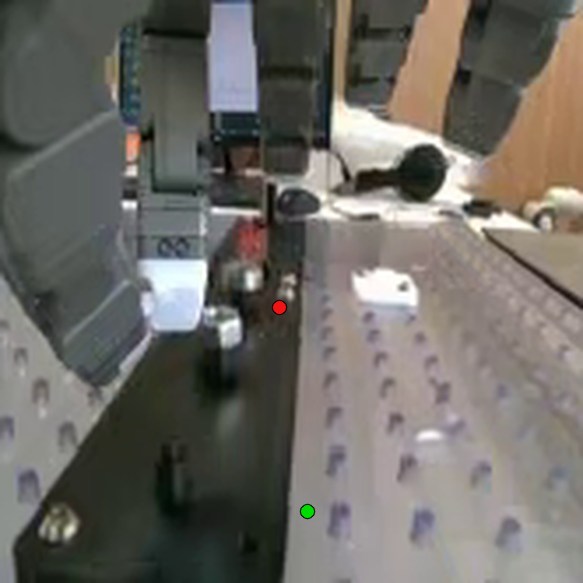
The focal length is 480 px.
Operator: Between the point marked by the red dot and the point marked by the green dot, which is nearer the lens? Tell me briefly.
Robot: It looks like the point marked by the green dot is nearer.
